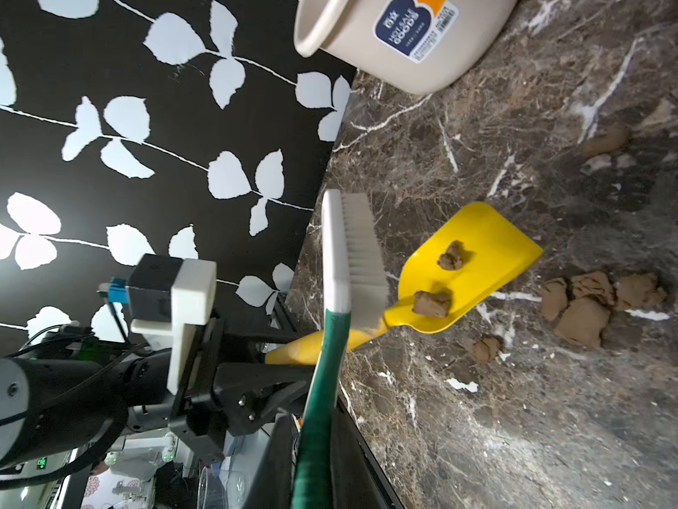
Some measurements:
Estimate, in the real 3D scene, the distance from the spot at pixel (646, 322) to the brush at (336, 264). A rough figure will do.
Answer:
0.20m
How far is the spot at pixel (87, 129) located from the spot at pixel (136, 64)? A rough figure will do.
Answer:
0.14m
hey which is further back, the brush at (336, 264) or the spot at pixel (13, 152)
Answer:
The spot at pixel (13, 152)
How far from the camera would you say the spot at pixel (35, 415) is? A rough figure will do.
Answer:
0.14m
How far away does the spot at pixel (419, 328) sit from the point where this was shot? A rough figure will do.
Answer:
0.20m
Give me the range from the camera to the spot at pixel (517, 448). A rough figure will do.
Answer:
0.23m
